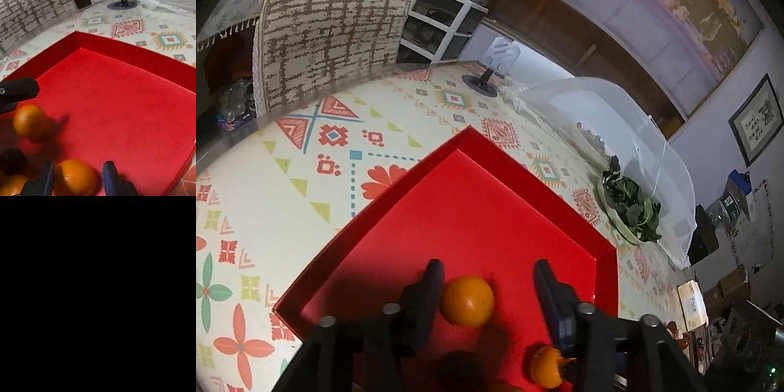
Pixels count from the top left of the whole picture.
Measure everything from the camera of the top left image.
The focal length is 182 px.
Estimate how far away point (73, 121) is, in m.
0.198
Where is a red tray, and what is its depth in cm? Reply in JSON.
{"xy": [124, 91], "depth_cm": 20.6}
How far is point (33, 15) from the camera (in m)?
0.550
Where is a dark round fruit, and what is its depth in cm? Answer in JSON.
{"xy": [11, 161], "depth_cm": 16.1}
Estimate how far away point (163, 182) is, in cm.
13.3
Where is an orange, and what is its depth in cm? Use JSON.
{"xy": [30, 121], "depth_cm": 17.8}
